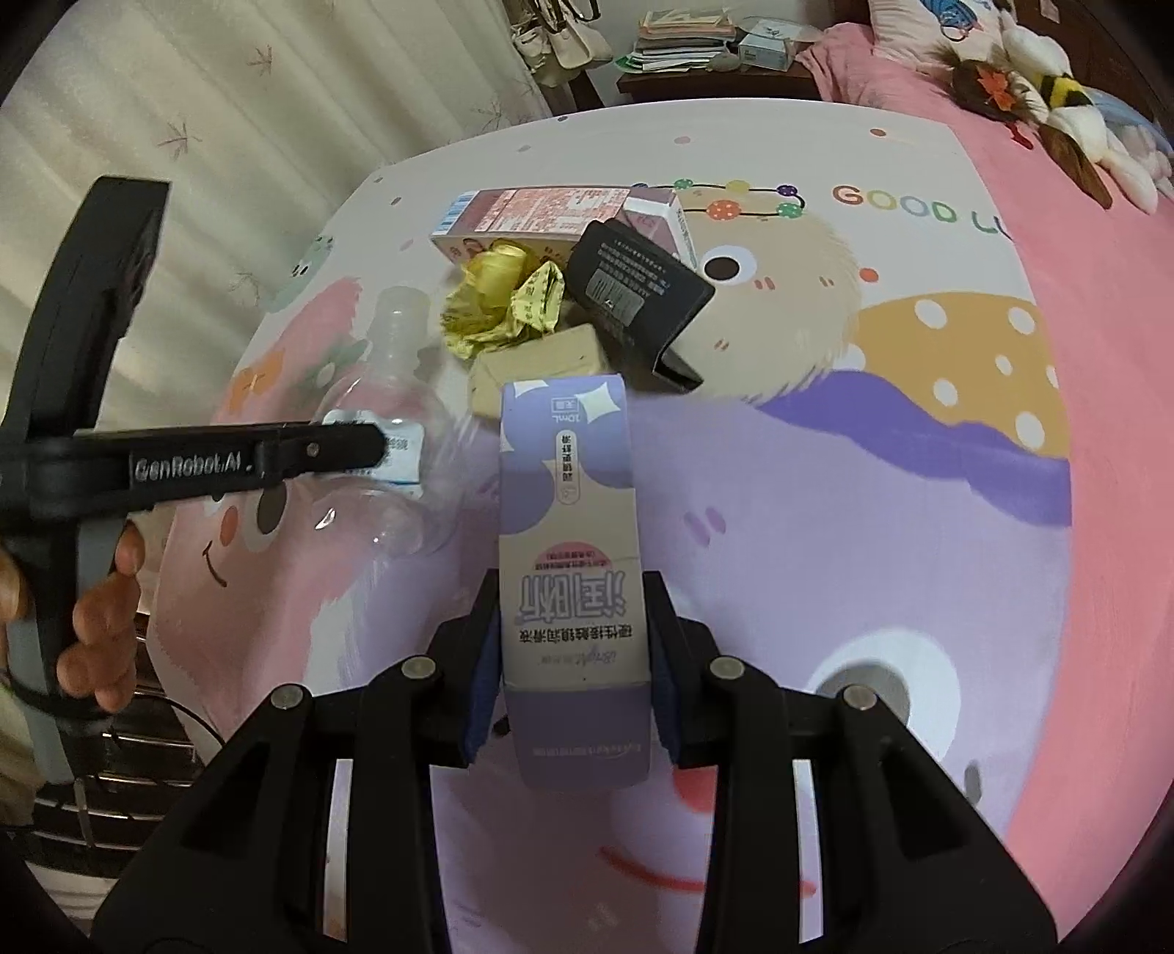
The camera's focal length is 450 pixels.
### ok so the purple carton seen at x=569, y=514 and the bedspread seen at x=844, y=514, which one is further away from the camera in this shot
the bedspread

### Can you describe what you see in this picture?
A black gripper holds a purple and white box over a colorful cartoon-print cloth, with a clear plastic bottle, other boxes and crumpled yellow wrapping nearby, and a hand holding a second gripper on the left.

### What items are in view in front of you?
Boxes, a clear bottle, crumpled yellow wrapping, a tan block, plush toys, curtains

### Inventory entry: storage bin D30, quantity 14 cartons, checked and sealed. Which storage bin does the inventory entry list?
D30

